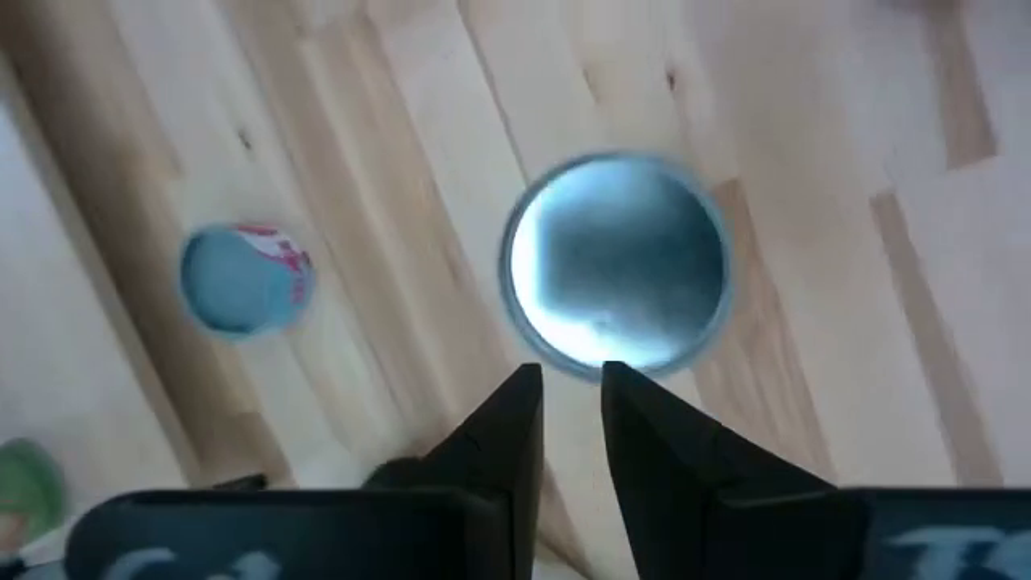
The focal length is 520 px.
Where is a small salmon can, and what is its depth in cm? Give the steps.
Pixel: (245, 265)
Edges: (179, 281), (313, 281)
Apparent size = 313 - 179 = 134 px
Actual size: about 7.3 cm
Distance = focal length * actual size / apparent size = 520 * 7.3 / 134 = 28.3 cm
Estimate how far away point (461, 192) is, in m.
0.27
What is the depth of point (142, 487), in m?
0.32
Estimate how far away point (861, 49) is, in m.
0.20
